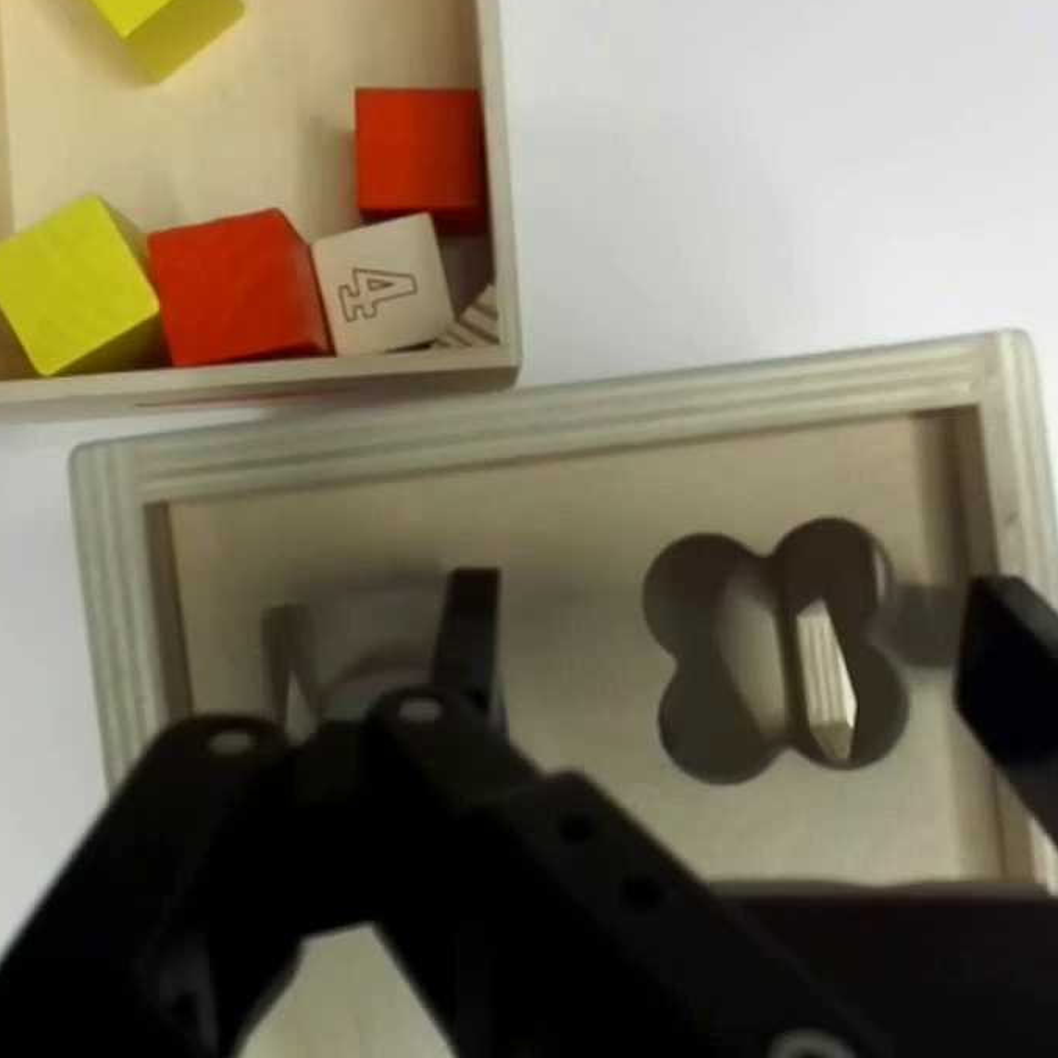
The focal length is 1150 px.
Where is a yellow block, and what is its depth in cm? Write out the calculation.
Position in the image: (61, 274)
Opposite edges: (42, 221), (124, 368)
Span in pixels = √((124 − 42)² + (368 − 221)²) = 168 px
Real span ≈ 3.4 cm
Distance = focal length × real span / span in pixels = 1150 × 3.4 / 168 = 23.3 cm
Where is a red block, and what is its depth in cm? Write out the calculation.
Position in the image: (228, 266)
Opposite edges: (222, 218), (250, 358)
Span in pixels = √((250 − 222)² + (358 − 218)²) = 143 px
Real span ≈ 2.9 cm
Distance = focal length × real span / span in pixels = 1150 × 2.9 / 143 = 23.3 cm
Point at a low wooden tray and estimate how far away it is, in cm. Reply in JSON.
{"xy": [547, 485], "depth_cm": 16.9}
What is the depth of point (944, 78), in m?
0.304
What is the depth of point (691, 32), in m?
0.303
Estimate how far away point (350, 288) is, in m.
0.266
